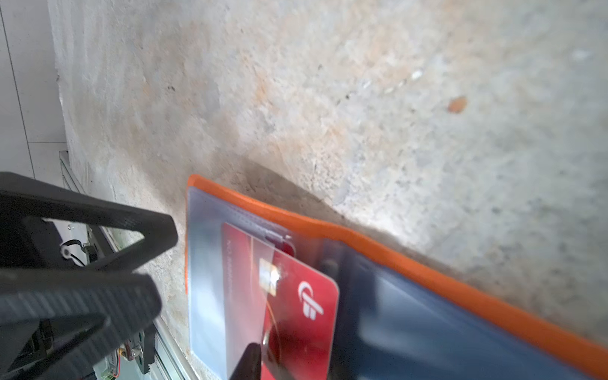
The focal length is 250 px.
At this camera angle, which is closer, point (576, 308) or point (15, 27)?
point (576, 308)

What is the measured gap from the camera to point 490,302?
61 millimetres

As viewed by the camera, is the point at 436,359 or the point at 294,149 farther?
the point at 294,149

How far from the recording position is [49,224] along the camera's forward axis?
0.11 metres

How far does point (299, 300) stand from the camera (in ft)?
0.24

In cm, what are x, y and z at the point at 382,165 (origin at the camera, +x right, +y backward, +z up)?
(2.2, -7.6, 0.6)

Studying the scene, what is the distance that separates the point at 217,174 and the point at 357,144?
7.9 centimetres

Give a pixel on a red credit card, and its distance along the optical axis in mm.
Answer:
(301, 294), 74 mm

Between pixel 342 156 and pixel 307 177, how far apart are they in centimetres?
1.6

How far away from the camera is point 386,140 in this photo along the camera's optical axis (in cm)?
7.5

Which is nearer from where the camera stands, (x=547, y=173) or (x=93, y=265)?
(x=547, y=173)

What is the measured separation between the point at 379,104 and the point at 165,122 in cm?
14.1

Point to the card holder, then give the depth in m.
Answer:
(404,262), 0.073 m

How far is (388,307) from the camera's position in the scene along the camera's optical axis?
0.236ft

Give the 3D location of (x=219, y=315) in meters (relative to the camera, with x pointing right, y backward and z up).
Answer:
(-0.038, -0.106, -0.053)

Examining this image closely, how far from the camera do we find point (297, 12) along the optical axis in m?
0.09

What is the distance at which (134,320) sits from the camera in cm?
7.6

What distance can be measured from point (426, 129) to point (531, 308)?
0.148 feet

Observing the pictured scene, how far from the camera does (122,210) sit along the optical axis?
10.5 centimetres
